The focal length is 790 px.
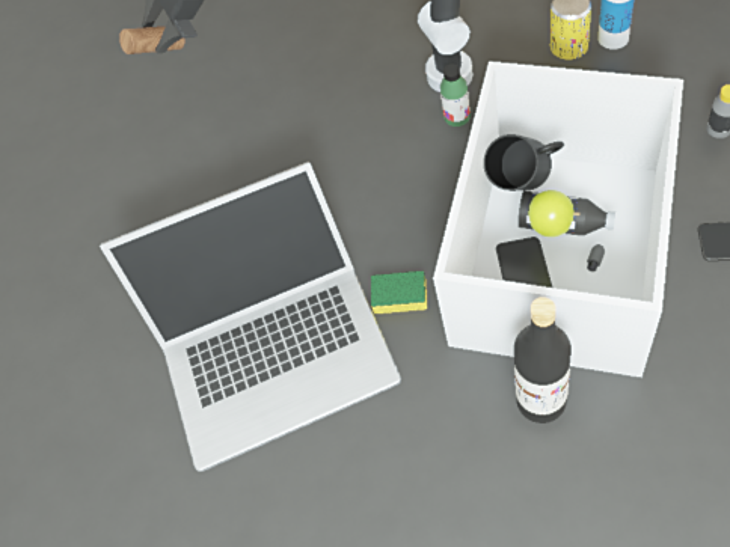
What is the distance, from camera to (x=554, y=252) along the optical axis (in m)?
1.299

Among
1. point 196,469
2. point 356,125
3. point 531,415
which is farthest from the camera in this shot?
point 356,125

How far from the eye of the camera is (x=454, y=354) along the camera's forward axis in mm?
1245

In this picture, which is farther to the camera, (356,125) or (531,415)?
(356,125)

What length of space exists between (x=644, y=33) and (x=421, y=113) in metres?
0.471

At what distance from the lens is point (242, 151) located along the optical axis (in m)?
1.533

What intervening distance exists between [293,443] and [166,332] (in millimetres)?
283

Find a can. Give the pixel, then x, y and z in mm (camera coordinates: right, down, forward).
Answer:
[570,24], at (378, -458, 1424)

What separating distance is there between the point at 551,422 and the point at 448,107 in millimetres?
602

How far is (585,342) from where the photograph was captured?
111.7cm

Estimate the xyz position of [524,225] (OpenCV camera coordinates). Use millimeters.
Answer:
(263, -80, 1298)

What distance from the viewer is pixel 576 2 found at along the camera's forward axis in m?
1.427

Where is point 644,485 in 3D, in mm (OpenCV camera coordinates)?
(394, 300, 1092)

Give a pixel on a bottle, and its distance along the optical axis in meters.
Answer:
(724, 112), 1.298 meters

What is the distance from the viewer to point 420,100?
1520 millimetres

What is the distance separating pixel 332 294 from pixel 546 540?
20.15 inches

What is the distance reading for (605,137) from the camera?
1305 millimetres

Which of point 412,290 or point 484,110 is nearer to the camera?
point 484,110

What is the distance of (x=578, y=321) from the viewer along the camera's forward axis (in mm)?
1066
